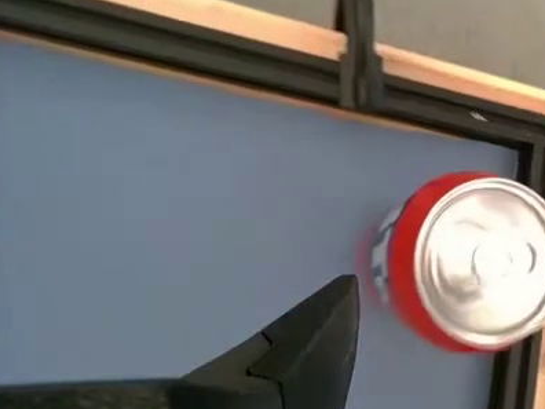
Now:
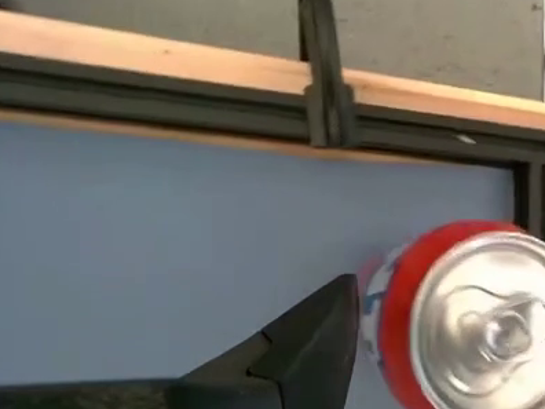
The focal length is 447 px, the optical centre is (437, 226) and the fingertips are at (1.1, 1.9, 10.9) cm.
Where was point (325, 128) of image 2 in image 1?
[354, 92]
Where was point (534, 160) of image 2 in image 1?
[539, 142]
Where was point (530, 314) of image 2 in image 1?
[515, 253]
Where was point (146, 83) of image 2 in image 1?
[193, 33]
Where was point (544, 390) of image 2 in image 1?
[525, 313]
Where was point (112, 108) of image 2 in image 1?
[162, 52]
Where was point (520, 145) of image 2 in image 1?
[528, 127]
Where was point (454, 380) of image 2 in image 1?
[451, 299]
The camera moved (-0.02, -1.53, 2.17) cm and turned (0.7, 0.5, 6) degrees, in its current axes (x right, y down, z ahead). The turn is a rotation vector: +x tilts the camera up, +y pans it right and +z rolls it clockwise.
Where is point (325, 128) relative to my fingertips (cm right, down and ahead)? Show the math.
Same point in image 1: (354, 92)
Lens distortion: small
With the camera's turn undone = (354, 92) rotated by (-0.7, -0.5, -6) degrees = (337, 107)
Parallax in y = 107 - 128 = -21 px
Pixels from centre = 107 - 226 = -119 px
Depth = (focal length × move down - pixels from centre × move ahead) / parallax = (447 × (-1.53) - (-119) × 2.17) / (-21) = (-683.91 - (-258.23)) / (-21) = -425.68 / (-21) = 20.3 cm
Right of the camera = (x - centre x) × depth / focal length = (325 - 437) × 20.3 / 447 = -5.1 cm
Down from the camera = (y - centre y) × depth / focal length = (128 - 226) × 20.3 / 447 = -4.5 cm
From the fingertips = (right, down, depth) - fingertips = (-5.1, -4.5, 20.3) - (1.1, 1.9, 10.9) = (-6.2, -6.4, 9.4) cm
If I closed now, would that point be between the fingertips? no
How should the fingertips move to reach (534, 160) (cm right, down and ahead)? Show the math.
Same point in image 1: (539, 142)
Lens distortion: small
With the camera's turn undone = (539, 142) rotated by (-0.7, -0.5, -6) degrees = (526, 138)
Parallax in y = 138 - 160 = -22 px
Pixels from centre = 138 - 226 = -88 px
Depth = (focal length × move down - pixels from centre × move ahead) / parallax = (447 × (-1.53) - (-88) × 2.17) / (-22) = (-683.91 - (-190.96)) / (-22) = -492.95 / (-22) = 22.4 cm
Right of the camera = (x - centre x) × depth / focal length = (534 - 437) × 22.4 / 447 = 4.9 cm
Down from the camera = (y - centre y) × depth / focal length = (160 - 226) × 22.4 / 447 = -3.3 cm
From the fingertips = (right, down, depth) - fingertips = (4.9, -3.3, 22.4) - (1.1, 1.9, 10.9) = (3.8, -5.2, 11.5) cm
If I closed now, would that point be between the fingertips? no
